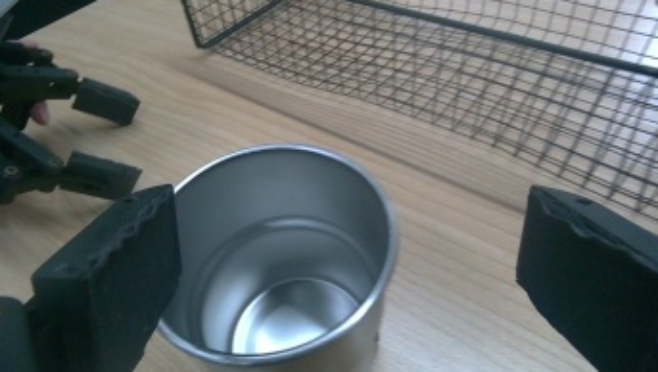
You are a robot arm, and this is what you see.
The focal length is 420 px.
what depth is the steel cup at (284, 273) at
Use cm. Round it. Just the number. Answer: 19
